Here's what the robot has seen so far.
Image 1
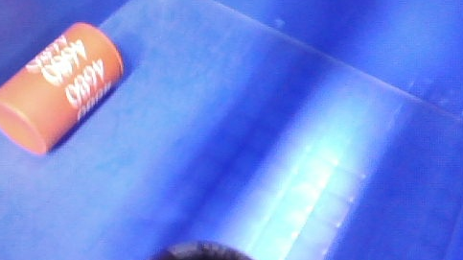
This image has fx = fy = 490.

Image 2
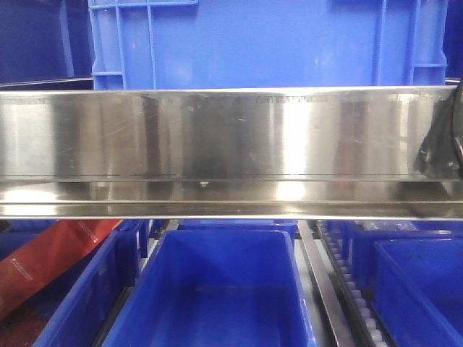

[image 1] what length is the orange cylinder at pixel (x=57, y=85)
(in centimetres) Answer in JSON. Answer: {"value_cm": 9.3}
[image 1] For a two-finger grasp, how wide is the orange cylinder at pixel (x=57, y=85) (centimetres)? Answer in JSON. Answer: {"value_cm": 4.8}
